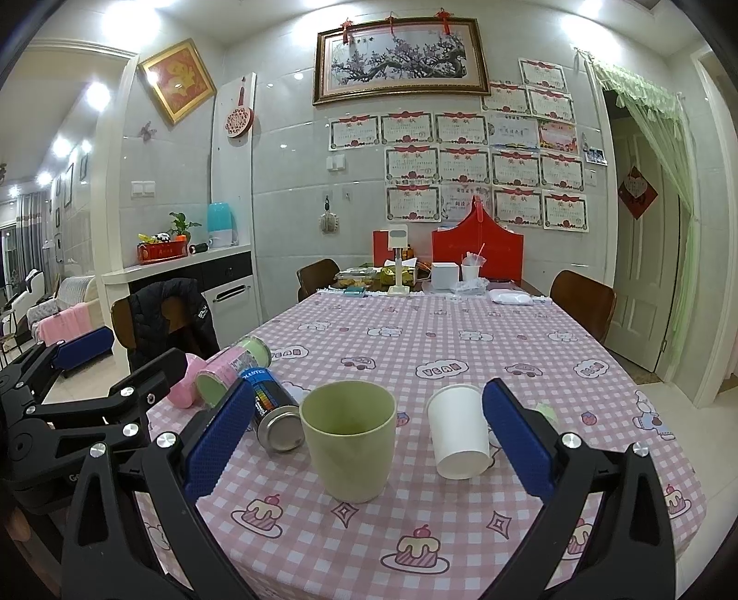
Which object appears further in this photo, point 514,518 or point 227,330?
point 227,330

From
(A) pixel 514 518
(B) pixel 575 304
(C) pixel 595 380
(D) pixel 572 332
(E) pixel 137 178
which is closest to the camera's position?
(A) pixel 514 518

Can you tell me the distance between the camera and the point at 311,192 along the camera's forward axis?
1493mm

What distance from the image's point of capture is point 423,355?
1.749 ft

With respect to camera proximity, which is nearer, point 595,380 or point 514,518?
point 514,518

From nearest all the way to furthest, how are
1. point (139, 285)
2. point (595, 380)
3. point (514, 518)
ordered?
point (514, 518), point (595, 380), point (139, 285)

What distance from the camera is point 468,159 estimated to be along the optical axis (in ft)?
4.073

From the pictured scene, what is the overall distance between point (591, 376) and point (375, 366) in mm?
405

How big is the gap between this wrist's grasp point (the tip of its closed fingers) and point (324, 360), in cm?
40.8

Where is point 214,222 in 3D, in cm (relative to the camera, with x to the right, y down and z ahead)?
(-92.9, -47.6, 150.4)

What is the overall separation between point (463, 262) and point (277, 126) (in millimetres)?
1343

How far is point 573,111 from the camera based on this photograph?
0.984m

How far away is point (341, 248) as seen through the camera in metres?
1.535

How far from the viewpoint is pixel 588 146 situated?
102.0cm

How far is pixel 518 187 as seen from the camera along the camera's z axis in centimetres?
121.3

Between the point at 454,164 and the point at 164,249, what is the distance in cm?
147.8

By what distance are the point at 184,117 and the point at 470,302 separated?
6.255ft

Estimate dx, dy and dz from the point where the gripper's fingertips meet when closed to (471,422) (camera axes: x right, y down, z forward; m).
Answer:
(0.102, 0.085, 0.125)

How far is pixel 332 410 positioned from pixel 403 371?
0.799 ft

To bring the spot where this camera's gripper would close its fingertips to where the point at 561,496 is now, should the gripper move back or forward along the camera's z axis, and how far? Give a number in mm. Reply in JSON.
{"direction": "back", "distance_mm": 85}

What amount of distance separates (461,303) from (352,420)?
67.5cm

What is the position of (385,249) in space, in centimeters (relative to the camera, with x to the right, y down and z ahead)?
(8.3, -24.0, 132.1)

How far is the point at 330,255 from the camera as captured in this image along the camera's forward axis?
5.115 feet

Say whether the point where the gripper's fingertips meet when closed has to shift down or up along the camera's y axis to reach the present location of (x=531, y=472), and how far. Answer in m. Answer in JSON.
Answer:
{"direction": "down", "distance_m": 0.017}

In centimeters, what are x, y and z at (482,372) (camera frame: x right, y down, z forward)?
(19.7, 12.3, 45.1)

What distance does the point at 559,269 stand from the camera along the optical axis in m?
1.257

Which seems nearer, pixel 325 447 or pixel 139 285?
pixel 325 447
